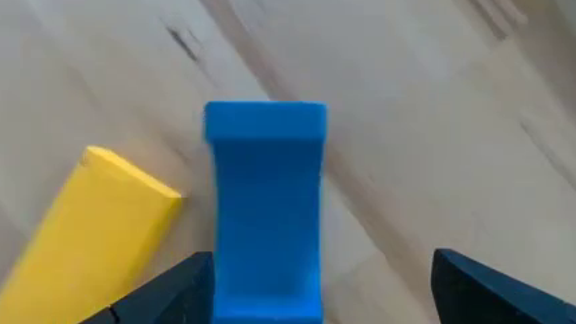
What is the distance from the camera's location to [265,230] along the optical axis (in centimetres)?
11.8

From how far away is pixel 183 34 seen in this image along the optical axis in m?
0.14

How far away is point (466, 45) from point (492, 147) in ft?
0.11

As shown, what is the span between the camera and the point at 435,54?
5.42 inches

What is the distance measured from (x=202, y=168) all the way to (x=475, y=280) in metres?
0.09

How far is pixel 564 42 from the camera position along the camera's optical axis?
0.451 feet

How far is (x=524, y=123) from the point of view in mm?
136

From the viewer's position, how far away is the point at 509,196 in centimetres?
13.5

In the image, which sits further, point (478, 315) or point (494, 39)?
point (494, 39)

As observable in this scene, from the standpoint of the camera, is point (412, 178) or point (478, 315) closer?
point (478, 315)

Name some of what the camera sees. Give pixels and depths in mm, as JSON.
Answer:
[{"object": "yellow block", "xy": [85, 246], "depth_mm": 120}, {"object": "blue block", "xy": [266, 225], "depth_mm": 119}]

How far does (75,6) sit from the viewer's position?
14.0cm

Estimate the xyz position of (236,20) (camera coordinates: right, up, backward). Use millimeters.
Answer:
(-16, 44, -139)

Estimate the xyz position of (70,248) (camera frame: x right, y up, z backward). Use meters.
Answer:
(-0.061, -0.024, -0.120)

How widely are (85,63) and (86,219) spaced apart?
0.05 metres

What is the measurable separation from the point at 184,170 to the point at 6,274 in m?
0.07

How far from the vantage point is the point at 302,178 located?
0.394ft
